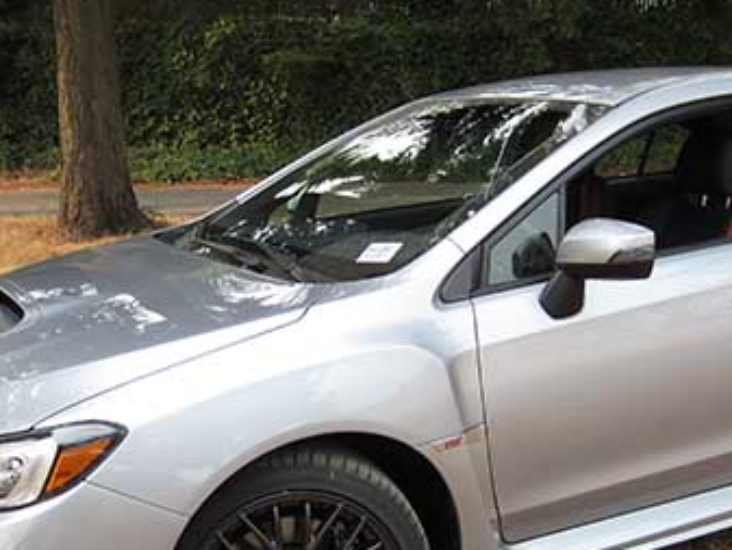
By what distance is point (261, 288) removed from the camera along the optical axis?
3267mm

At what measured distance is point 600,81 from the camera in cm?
395

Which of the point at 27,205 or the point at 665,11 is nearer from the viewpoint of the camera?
the point at 27,205

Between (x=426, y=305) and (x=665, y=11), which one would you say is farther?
(x=665, y=11)

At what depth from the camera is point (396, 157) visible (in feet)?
13.5

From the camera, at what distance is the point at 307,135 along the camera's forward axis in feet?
55.9

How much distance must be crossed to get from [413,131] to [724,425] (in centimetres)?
152

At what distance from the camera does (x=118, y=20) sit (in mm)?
17994

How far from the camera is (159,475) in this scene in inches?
105

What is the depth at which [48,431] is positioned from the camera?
8.68 ft

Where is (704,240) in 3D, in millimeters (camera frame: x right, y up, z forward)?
(1073, 111, 3605)

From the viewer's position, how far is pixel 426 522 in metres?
3.15

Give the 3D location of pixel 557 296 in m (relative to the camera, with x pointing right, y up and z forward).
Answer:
(0.52, -0.06, 3.14)

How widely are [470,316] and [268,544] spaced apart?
2.62ft

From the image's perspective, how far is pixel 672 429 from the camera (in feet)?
11.0

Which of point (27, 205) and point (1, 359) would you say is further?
point (27, 205)

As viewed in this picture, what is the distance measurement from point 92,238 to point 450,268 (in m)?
7.25

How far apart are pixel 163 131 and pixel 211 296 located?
1440 cm

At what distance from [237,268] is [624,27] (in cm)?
1447

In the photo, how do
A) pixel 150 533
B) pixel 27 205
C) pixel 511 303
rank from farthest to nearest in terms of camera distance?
1. pixel 27 205
2. pixel 511 303
3. pixel 150 533

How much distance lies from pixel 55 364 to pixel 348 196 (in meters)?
1.46

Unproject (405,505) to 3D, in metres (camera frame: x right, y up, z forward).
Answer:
(0.10, -0.59, 2.92)

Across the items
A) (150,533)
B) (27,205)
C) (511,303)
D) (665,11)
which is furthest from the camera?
(665,11)
